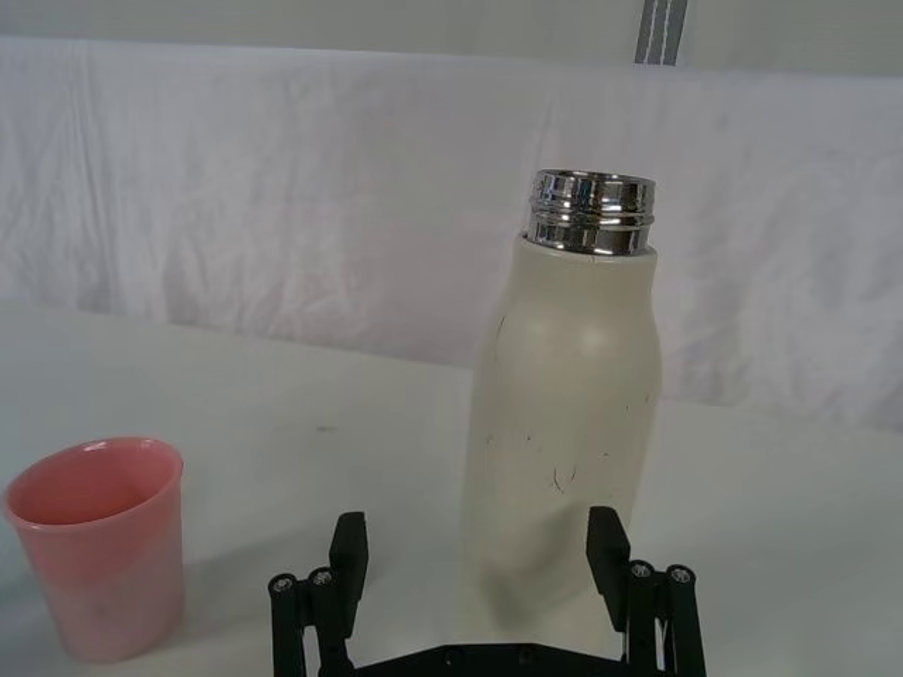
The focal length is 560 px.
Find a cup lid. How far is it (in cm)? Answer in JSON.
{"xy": [103, 542], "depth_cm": 22.2}
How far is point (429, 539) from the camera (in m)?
0.342
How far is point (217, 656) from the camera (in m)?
0.258
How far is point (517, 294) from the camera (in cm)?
18.9
